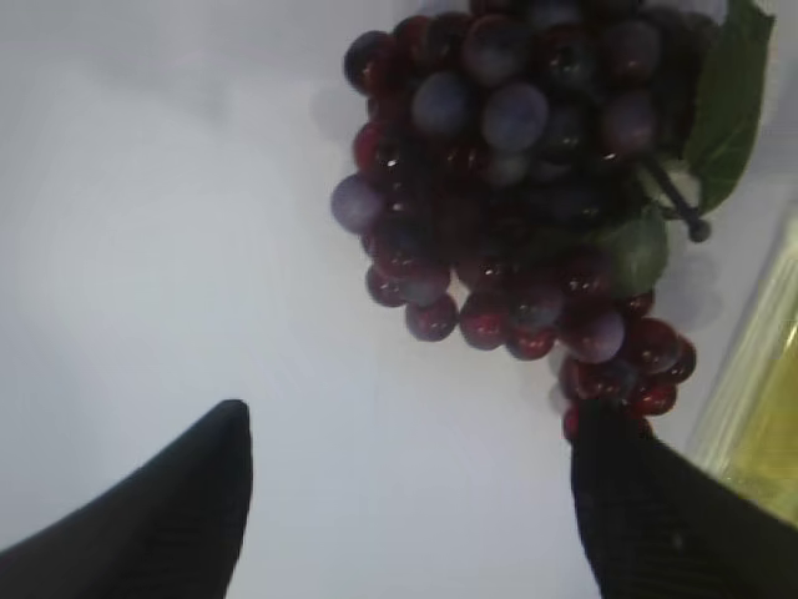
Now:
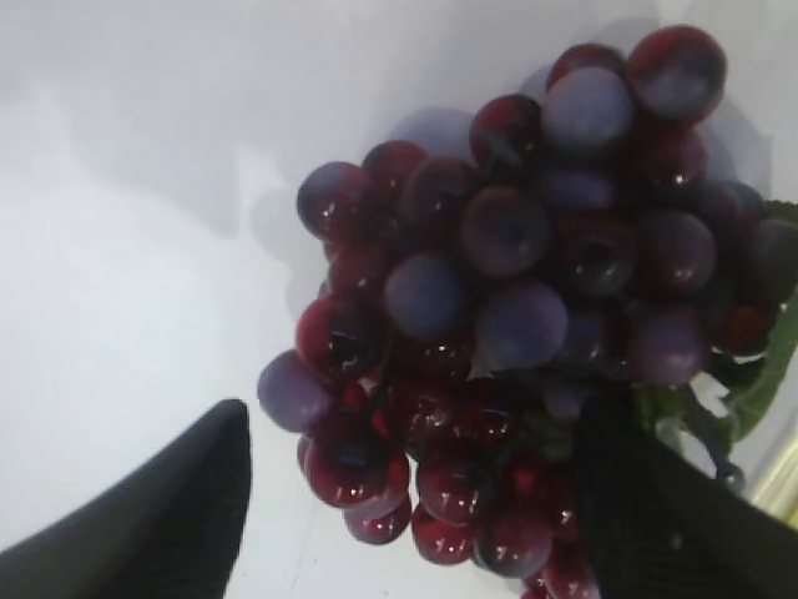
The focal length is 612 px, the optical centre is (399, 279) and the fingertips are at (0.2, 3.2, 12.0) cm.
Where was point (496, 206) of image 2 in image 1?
[488, 28]
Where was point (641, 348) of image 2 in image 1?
[608, 126]
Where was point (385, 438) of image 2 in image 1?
[427, 232]
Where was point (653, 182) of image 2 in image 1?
[609, 4]
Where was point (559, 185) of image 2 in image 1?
[538, 15]
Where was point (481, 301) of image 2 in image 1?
[484, 104]
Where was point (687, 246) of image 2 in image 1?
[635, 42]
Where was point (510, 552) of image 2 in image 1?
[530, 308]
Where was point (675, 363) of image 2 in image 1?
[636, 135]
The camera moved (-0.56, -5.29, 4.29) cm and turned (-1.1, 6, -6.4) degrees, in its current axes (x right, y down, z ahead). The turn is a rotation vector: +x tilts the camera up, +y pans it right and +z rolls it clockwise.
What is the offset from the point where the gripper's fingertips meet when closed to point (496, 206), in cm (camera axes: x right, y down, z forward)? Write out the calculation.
In image 1: (488, 28)
Lens distortion: small
Without the rotation = (488, 28) rotated by (1.1, -6, 6.4) degrees = (452, 25)
Disparity in y = 25 - 206 = -181 px
Pixels from centre = 25 - 279 = -254 px
Depth = (focal length * move down - pixels from centre * move ahead) / disparity = (612 * (-5.29) - (-254) * 4.29) / (-181) = (-3237.48 - (-1089.66)) / (-181) = -2147.82 / (-181) = 11.9 cm
Right of the camera = (x - centre x) * depth / focal length = (496 - 399) * 11.9 / 612 = 1.9 cm
Down from the camera = (y - centre y) * depth / focal length = (206 - 279) * 11.9 / 612 = -1.4 cm
Offset = (right, down, depth) - fingertips = (1.9, -1.4, 11.9) - (0.2, 3.2, 12.0) = (1.7, -4.6, -0.1) cm
Is that point where the fingertips would close? no
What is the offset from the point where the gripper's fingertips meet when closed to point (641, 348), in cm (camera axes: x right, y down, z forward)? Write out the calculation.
In image 1: (608, 126)
Lens distortion: small
Without the rotation = (608, 126) rotated by (1.1, -6, 6.4) degrees = (555, 139)
Disparity in y = 139 - 348 = -209 px
Pixels from centre = 139 - 279 = -140 px
Depth = (focal length * move down - pixels from centre * move ahead) / disparity = (612 * (-5.29) - (-140) * 4.29) / (-209) = (-3237.48 - (-600.6)) / (-209) = -2636.88 / (-209) = 12.6 cm
Right of the camera = (x - centre x) * depth / focal length = (641 - 399) * 12.6 / 612 = 5.0 cm
Down from the camera = (y - centre y) * depth / focal length = (348 - 279) * 12.6 / 612 = 1.4 cm
Offset = (right, down, depth) - fingertips = (5.0, 1.4, 12.6) - (0.2, 3.2, 12.0) = (4.8, -1.8, 0.6) cm
Is that point where the fingertips would close? maybe
